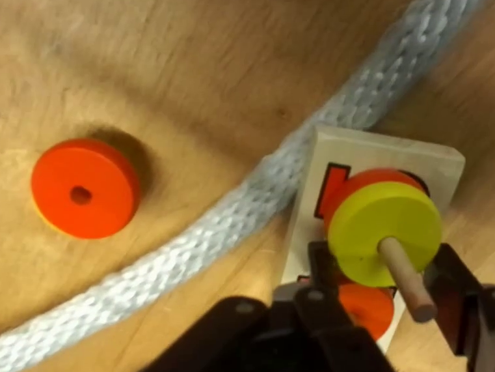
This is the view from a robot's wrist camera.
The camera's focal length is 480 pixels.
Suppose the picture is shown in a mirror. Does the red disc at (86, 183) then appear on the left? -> no
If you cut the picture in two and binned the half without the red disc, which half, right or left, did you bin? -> right
